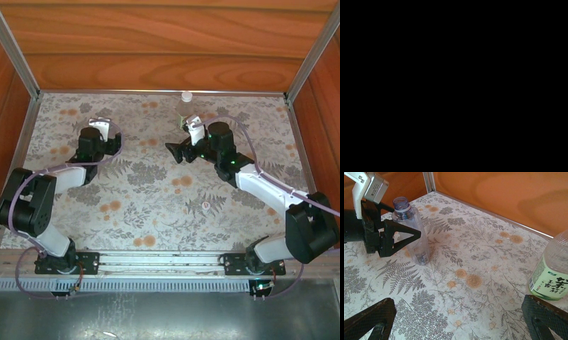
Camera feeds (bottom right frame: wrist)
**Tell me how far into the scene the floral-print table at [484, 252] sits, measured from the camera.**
about 39.8 cm

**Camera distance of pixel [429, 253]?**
about 37.9 cm

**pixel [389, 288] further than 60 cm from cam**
no

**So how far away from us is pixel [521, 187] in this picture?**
about 43.0 cm

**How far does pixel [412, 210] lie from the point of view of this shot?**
about 27.7 cm

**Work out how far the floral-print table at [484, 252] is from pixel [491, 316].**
about 18.0 cm

